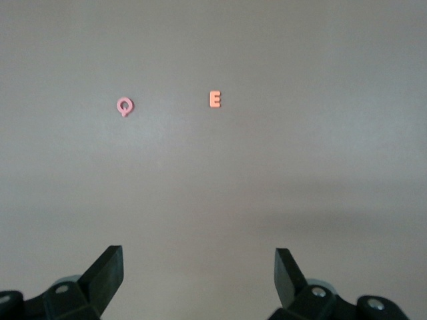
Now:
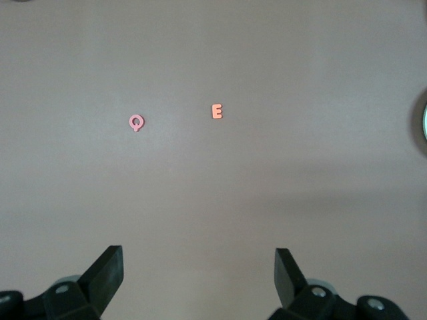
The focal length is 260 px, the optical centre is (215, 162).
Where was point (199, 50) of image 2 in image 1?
[199, 30]
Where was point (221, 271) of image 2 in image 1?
[210, 278]
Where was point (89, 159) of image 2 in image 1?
[70, 145]
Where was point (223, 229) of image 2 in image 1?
[214, 232]
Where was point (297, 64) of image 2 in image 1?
[308, 51]
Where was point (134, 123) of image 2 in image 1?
[122, 107]
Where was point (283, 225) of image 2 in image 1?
[282, 231]
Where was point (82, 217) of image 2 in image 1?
[58, 208]
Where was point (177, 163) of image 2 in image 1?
[167, 154]
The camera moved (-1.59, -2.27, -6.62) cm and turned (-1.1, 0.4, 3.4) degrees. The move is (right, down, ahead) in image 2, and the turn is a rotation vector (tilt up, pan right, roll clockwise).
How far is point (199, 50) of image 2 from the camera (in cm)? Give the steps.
In image 1: (199, 30)
Lens distortion: small
Without the rotation = (199, 30) rotated by (1.1, -0.4, -3.4) degrees = (189, 25)
Shift in y = 25 − 50 = -25 px
Pixels from centre = 25 − 162 = -137 px
Depth = (focal length × move down − pixels from centre × move ahead) ÷ shift = (260 × (-2.27) − (-137) × (-6.62)) ÷ (-25) = (-590.2 − 906.94) ÷ (-25) = -1497.14 ÷ (-25) = 59.9 cm
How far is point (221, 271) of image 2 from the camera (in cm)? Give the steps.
In image 1: (210, 278)
Lens distortion: small
Without the rotation = (210, 278) rotated by (1.1, -0.4, -3.4) degrees = (215, 272)
Shift in x = 215 − 221 = -6 px, too small to triangulate
Estimated depth ≈ 62.9 cm
